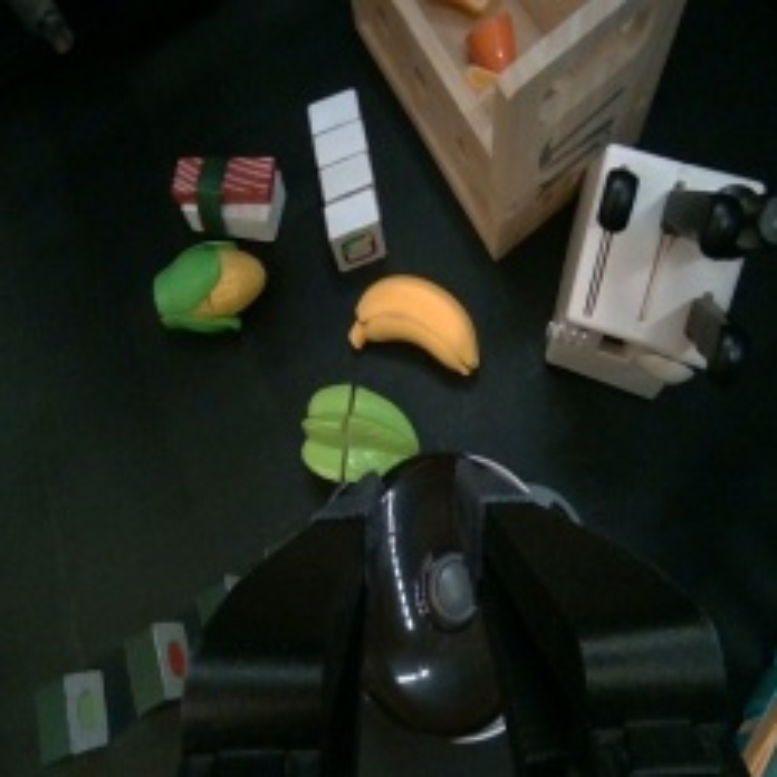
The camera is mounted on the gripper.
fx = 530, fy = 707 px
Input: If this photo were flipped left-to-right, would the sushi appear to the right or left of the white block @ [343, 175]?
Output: right
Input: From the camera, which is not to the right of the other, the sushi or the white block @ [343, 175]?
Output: the sushi
